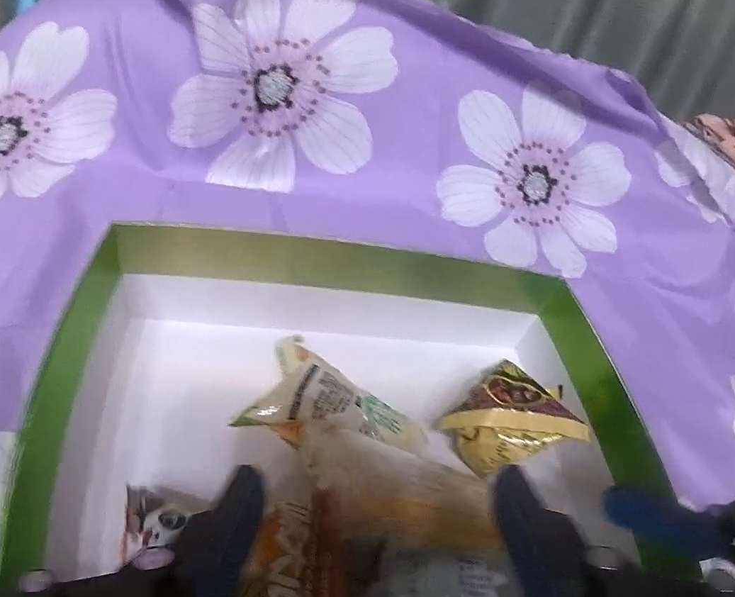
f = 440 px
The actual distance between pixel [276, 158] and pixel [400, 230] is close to 5.7 inches.
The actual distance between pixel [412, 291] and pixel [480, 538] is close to 5.9 inches.
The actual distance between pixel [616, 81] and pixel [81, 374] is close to 22.2 inches.
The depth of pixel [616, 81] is 16.1 inches.
